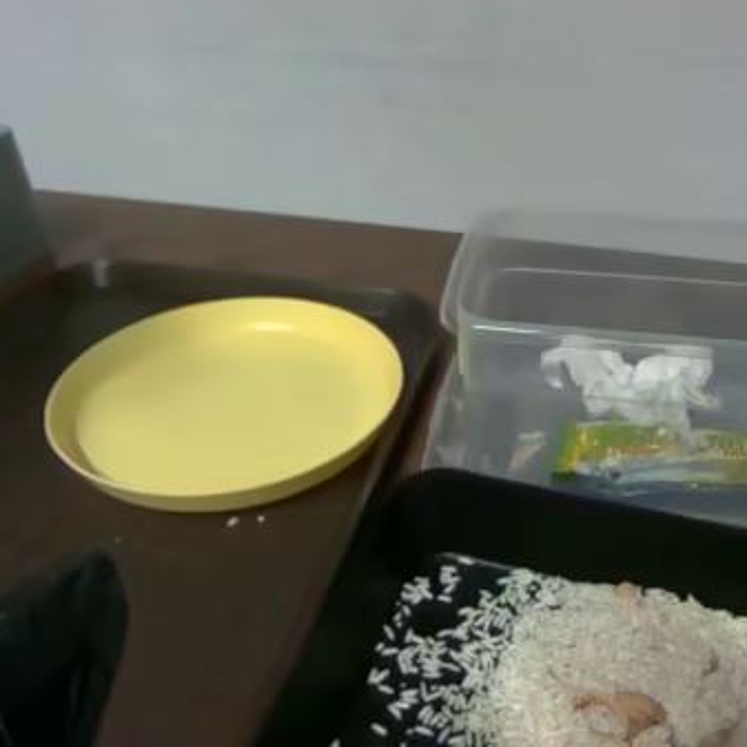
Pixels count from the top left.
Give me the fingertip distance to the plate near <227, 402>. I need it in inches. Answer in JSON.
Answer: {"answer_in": 13.1}
